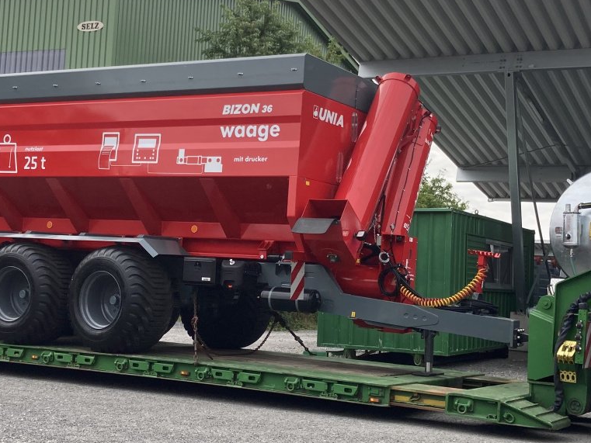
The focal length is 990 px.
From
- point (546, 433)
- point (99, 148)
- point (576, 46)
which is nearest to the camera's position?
point (546, 433)

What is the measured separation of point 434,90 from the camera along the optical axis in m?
17.0

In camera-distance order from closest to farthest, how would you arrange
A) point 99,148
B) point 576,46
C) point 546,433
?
point 546,433 < point 99,148 < point 576,46

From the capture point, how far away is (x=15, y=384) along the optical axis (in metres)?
10.2

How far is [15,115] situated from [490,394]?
6.05 meters

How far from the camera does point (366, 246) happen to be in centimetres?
980

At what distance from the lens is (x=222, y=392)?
34.4 feet

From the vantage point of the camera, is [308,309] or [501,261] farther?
[501,261]

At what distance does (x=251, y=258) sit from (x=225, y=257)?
33 cm

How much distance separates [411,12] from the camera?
1427 centimetres

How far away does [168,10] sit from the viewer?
77.4 ft

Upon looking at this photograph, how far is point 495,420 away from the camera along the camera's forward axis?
8276mm

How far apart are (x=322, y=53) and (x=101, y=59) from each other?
510cm

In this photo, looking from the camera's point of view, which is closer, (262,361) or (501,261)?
(262,361)

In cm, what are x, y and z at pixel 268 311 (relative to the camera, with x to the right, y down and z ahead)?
(-33, 108, 1180)

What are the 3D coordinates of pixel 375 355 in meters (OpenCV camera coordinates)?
(1.16, 1.95, 14.30)

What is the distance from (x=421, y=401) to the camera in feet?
28.3

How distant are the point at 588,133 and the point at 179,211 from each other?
9.37m

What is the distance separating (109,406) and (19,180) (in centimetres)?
335

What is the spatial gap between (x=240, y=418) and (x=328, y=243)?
201 centimetres

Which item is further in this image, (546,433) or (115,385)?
(115,385)

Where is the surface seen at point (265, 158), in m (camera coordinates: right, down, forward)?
(-0.29, -0.60, 9.39)

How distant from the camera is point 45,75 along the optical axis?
10.9 metres
